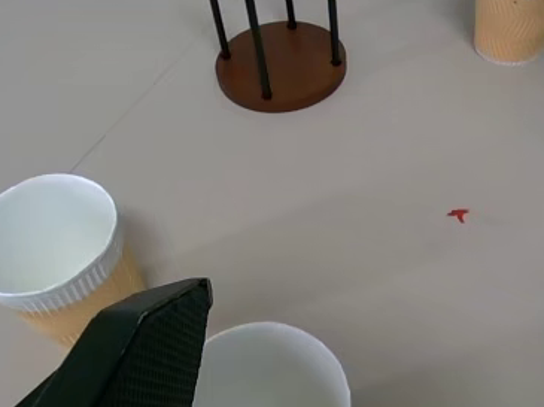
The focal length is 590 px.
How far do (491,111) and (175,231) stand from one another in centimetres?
23.7

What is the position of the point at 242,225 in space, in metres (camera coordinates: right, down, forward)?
(-0.019, 0.015, 0.388)

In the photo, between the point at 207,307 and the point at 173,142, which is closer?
the point at 207,307

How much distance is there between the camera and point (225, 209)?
0.40 meters

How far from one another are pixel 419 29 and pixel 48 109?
306mm

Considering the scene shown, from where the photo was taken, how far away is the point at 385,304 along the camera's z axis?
33.2 cm

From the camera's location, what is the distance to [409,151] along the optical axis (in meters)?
0.40

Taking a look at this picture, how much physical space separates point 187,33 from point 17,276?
29.6 centimetres

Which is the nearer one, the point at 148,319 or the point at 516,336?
the point at 148,319

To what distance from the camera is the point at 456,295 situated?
12.88 inches

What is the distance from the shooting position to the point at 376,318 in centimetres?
32.8

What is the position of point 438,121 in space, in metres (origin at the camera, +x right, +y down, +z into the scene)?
(0.120, -0.059, 0.417)

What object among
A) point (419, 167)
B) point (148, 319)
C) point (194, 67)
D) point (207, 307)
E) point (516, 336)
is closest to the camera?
point (148, 319)

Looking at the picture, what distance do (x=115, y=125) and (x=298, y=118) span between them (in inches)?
5.57

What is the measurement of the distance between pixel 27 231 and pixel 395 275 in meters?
0.20

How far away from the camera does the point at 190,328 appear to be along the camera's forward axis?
9.4cm

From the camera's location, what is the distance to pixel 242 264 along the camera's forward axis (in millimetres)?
369

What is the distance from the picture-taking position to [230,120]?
45.5cm

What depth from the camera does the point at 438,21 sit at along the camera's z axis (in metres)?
0.49

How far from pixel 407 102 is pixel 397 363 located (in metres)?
0.21

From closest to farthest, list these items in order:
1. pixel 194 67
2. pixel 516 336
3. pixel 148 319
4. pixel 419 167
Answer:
pixel 148 319
pixel 516 336
pixel 419 167
pixel 194 67

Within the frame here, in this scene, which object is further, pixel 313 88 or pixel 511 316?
pixel 313 88

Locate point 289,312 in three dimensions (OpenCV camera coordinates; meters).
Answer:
(0.011, 0.064, 0.341)
